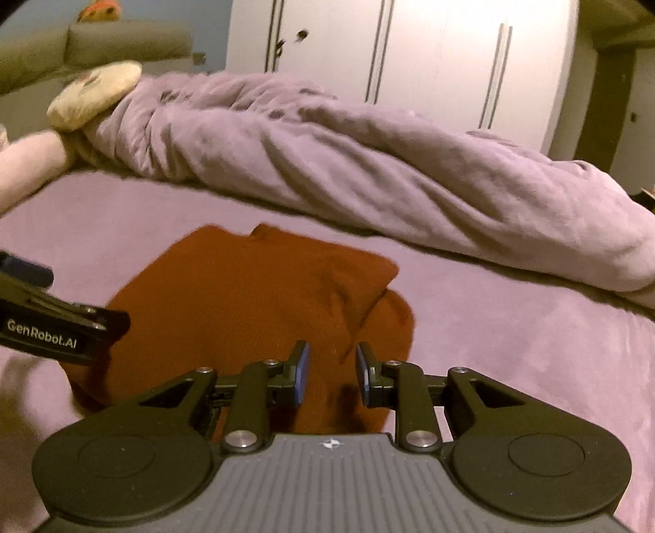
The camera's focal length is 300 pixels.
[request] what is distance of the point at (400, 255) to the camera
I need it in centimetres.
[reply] 38.0 centimetres.
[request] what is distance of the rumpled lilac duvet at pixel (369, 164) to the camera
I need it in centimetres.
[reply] 40.7 centimetres.
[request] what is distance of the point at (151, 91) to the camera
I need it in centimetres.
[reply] 53.0 centimetres.
